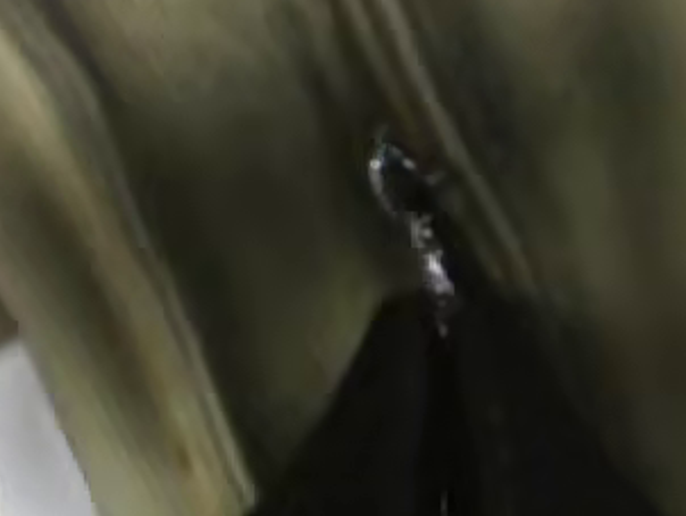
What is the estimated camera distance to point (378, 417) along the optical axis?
0.096 m

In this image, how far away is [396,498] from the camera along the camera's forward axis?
8.5 centimetres

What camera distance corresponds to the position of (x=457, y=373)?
0.345 feet

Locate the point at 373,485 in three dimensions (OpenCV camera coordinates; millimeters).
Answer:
(2, 17, 86)

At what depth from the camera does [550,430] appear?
0.303ft

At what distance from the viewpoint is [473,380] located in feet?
0.334

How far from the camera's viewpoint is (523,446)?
0.295 ft

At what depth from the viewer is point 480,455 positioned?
9.1cm

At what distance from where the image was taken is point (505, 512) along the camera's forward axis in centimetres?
8.2

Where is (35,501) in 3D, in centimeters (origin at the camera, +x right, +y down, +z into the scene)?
(-7.3, 5.8, 28.6)

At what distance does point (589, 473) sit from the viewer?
0.086m

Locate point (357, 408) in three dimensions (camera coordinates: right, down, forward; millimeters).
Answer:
(1, 13, 98)
